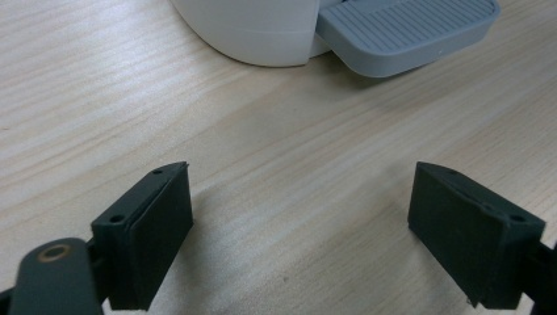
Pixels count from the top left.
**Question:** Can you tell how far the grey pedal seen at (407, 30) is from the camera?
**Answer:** ~111 millimetres

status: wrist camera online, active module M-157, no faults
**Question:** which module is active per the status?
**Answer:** M-157

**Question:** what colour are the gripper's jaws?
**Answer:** black

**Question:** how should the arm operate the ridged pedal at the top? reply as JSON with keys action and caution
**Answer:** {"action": "press down on the ridged top with closed jaws", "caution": "push gently so the white base doesn't tip or slide"}

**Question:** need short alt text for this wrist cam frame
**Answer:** Open gripper above a wooden table, facing a pedal bin

